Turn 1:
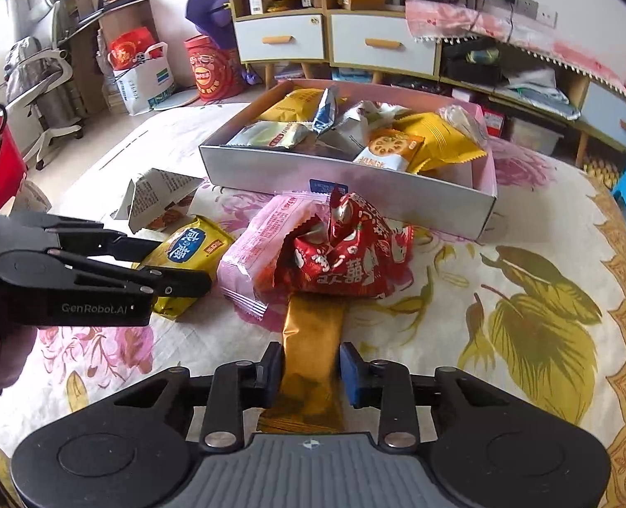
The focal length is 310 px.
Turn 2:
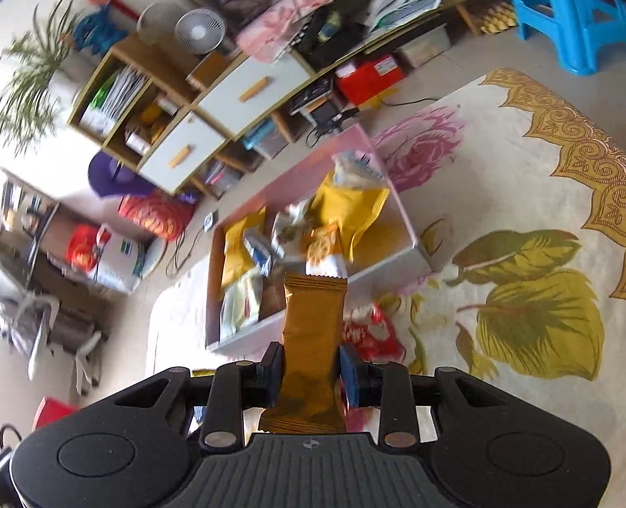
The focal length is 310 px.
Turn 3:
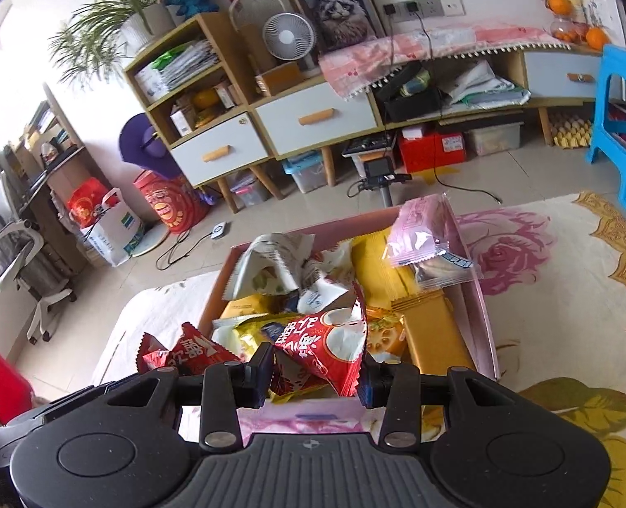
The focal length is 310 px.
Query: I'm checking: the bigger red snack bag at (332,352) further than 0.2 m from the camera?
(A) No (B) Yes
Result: A
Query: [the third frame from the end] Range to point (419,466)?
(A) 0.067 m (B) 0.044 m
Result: B
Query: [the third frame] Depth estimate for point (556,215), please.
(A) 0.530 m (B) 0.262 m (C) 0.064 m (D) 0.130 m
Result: B
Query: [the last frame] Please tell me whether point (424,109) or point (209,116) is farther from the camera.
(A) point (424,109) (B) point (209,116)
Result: B
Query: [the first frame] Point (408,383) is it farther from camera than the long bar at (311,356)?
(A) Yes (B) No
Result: B
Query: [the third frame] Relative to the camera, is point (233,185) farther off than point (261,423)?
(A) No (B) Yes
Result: B
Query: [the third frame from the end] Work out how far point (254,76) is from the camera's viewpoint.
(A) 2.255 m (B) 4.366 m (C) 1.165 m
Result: C
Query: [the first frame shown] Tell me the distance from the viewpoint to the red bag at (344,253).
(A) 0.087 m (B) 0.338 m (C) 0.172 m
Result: C
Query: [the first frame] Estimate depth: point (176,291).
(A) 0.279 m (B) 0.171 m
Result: B
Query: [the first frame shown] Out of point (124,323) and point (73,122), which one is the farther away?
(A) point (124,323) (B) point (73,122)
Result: B
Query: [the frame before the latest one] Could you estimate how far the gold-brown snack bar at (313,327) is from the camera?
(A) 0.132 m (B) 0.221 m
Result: A
